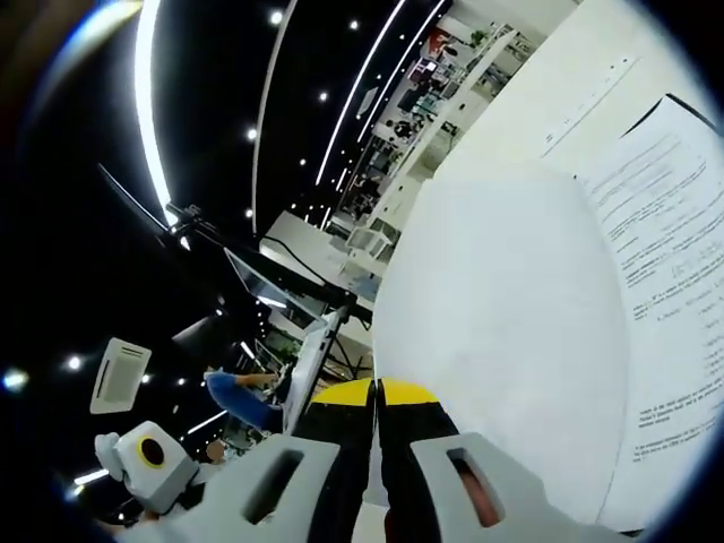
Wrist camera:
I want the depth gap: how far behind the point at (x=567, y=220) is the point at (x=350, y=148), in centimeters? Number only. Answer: 496.1
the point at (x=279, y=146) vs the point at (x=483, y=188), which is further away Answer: point at (x=279, y=146)
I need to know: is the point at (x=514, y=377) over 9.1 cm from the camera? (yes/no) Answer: Yes.
